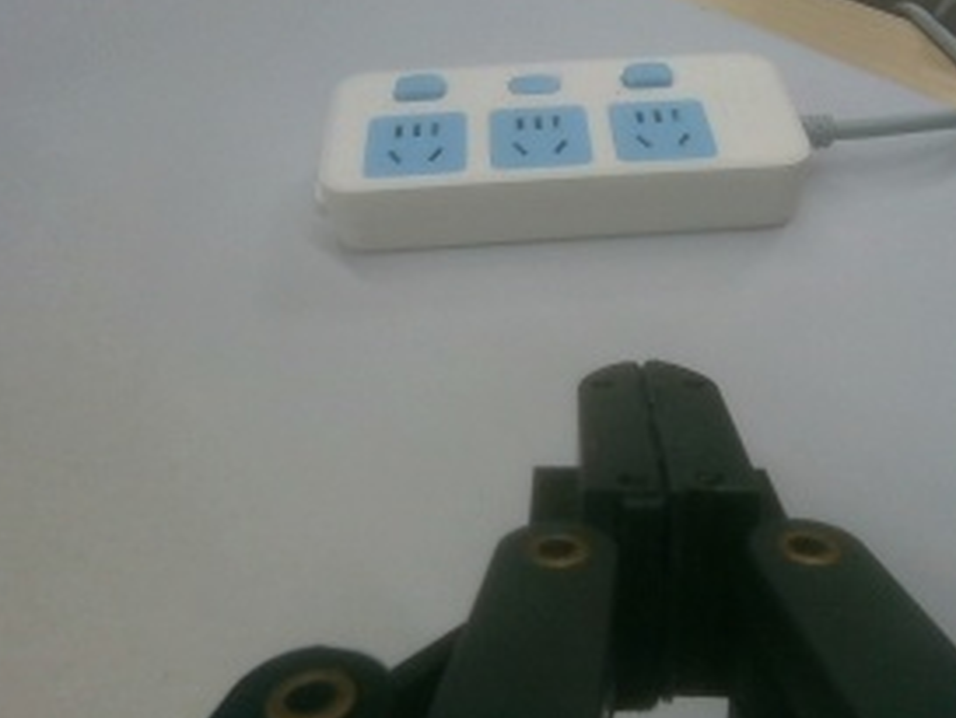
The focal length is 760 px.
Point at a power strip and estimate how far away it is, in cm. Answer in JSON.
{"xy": [569, 145], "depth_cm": 25.7}
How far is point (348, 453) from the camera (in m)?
0.220
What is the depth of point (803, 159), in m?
0.254
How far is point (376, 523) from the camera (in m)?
0.207
